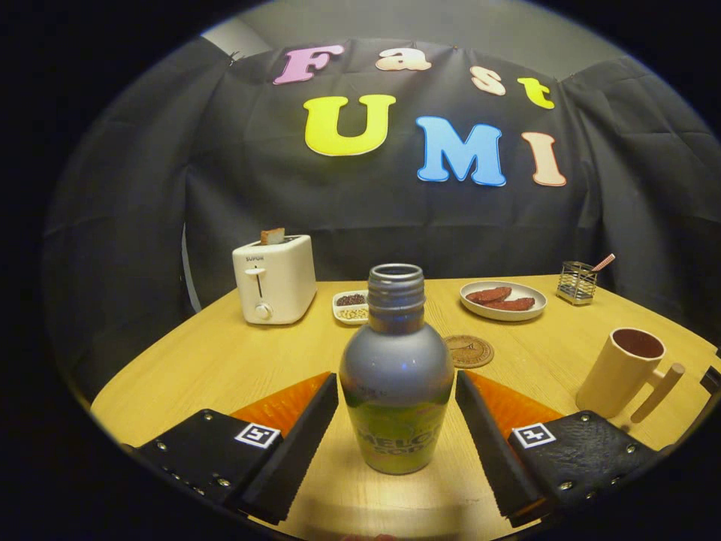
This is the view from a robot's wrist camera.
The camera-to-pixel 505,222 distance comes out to 75.2cm.
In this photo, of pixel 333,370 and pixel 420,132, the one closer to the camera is pixel 333,370.
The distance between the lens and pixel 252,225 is 71.8cm.
